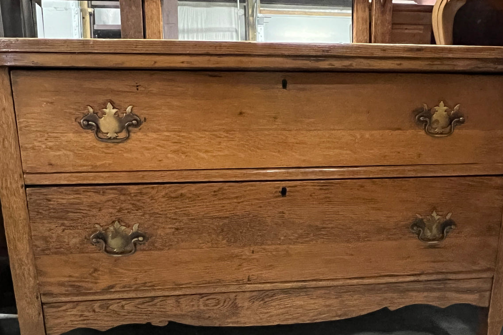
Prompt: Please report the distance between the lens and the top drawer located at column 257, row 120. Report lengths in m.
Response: Looks like 1.227 meters.

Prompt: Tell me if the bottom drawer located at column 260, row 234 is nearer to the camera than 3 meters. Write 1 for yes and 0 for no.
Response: 1

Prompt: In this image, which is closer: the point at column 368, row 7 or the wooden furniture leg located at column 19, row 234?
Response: The wooden furniture leg located at column 19, row 234.

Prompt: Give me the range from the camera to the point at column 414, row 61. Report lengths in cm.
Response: 122.8 centimeters.

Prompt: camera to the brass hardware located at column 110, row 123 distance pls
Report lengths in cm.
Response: 118.4 centimeters from the camera.

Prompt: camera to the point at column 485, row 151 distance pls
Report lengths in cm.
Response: Close to 132.2 centimeters.

